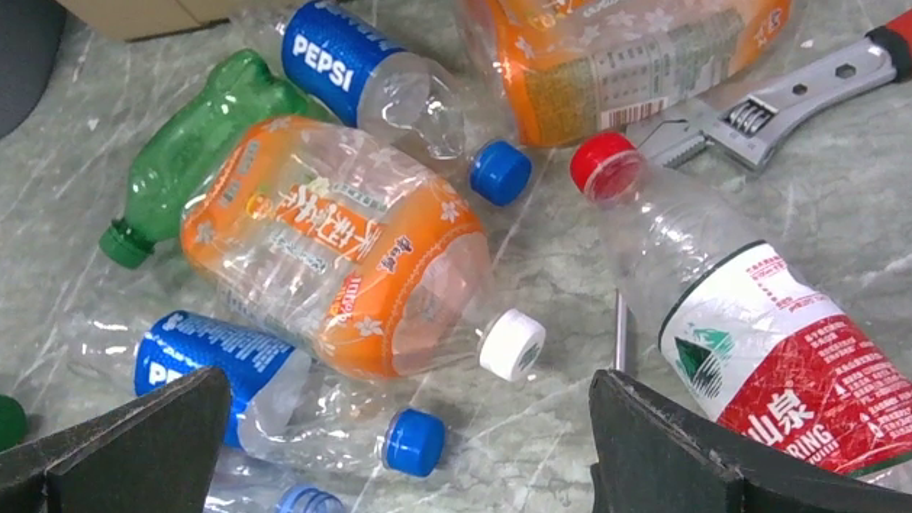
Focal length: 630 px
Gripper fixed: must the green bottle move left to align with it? No.
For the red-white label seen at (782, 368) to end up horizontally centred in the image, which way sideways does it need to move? left
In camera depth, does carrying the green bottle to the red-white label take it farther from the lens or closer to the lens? closer
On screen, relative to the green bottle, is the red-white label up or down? down
